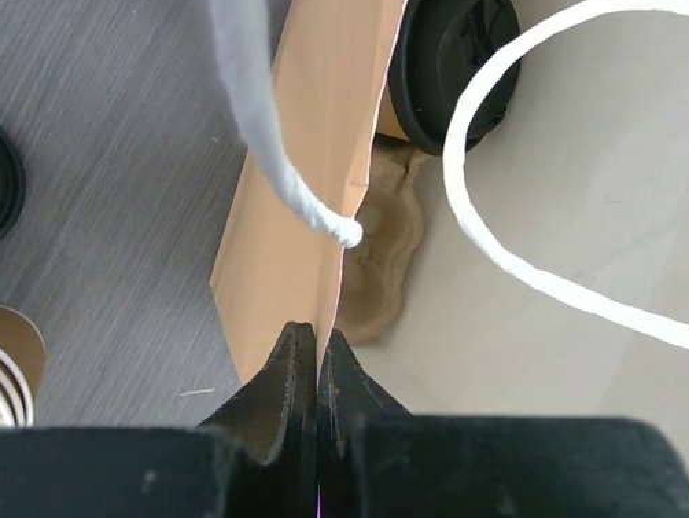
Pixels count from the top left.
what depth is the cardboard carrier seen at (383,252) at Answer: 0.340 metres
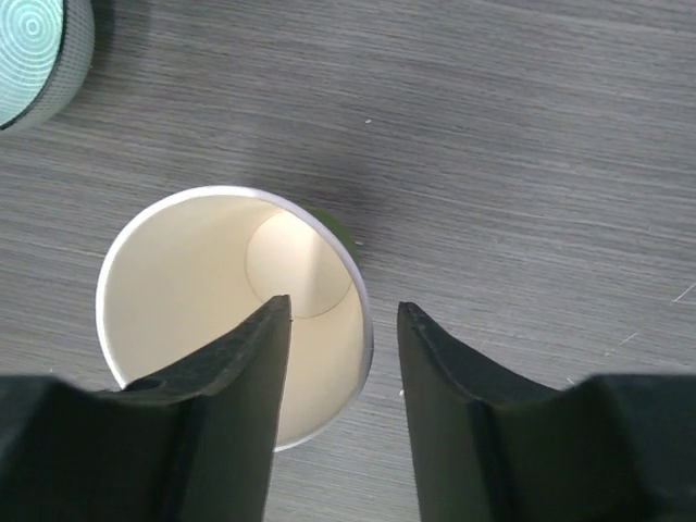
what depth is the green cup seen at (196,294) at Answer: 0.178 metres
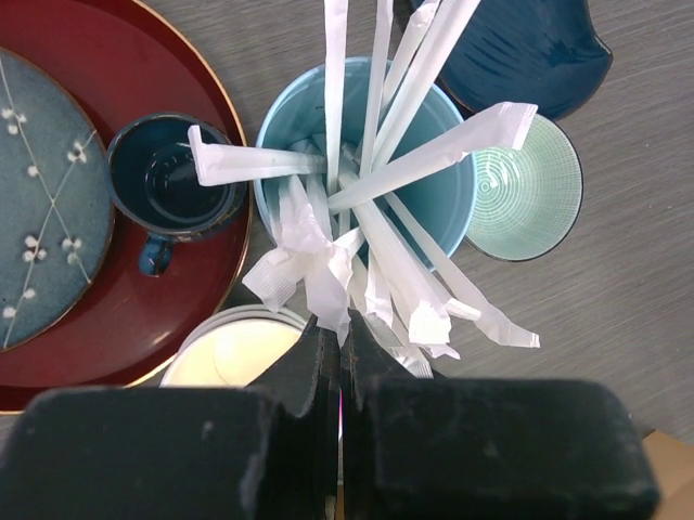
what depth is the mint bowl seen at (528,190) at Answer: 0.345 metres
